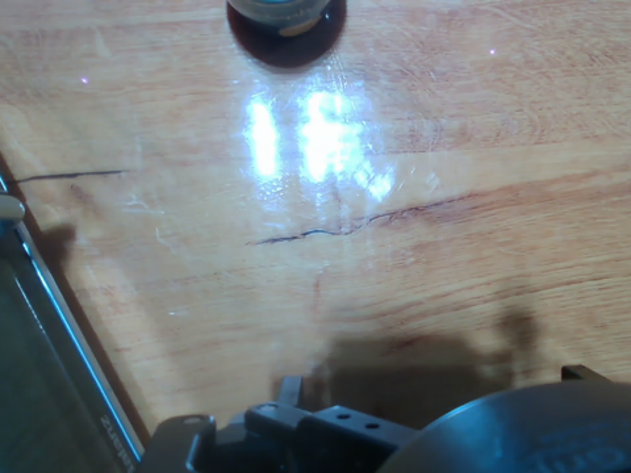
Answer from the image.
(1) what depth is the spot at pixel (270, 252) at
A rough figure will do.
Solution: About 43 centimeters.
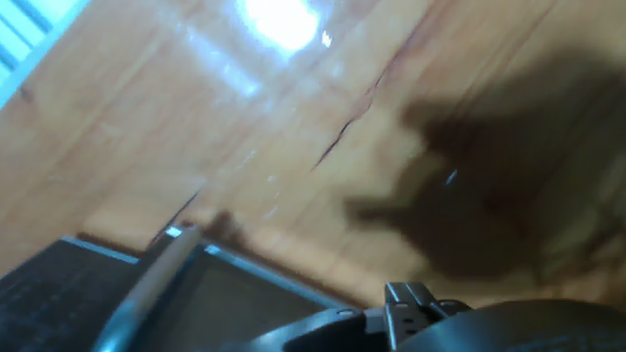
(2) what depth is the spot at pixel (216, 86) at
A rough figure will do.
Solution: About 44 centimeters.
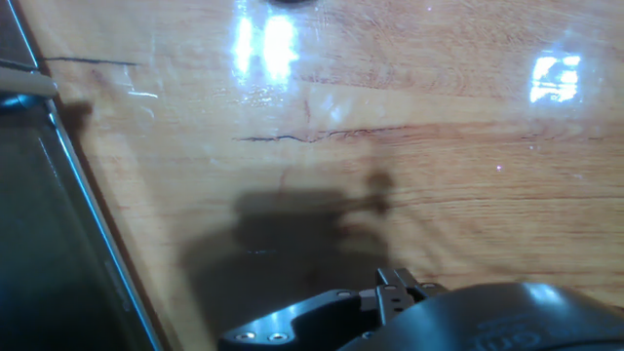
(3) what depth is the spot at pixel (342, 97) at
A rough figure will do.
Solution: About 41 centimeters.
